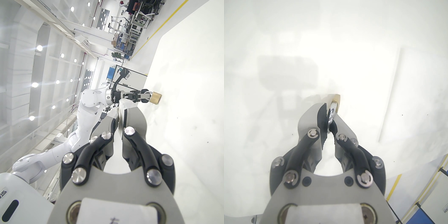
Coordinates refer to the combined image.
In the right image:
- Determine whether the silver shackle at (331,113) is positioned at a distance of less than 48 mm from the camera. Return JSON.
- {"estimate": false}
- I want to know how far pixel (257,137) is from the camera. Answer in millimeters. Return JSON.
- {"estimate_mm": 145}
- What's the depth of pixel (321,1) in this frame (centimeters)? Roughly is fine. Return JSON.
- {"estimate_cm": 11}
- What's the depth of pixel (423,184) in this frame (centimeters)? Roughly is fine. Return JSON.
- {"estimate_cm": 258}
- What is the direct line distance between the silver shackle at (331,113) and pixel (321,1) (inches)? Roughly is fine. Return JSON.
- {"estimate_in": 5}
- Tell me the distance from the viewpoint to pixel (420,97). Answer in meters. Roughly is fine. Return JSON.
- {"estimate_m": 0.22}
